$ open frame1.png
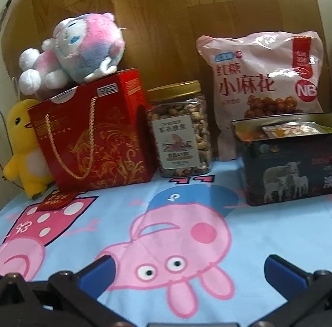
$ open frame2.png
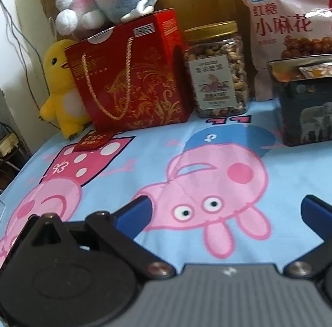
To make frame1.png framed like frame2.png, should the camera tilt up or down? Down
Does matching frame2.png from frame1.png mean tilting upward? No
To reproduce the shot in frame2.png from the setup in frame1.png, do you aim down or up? Down
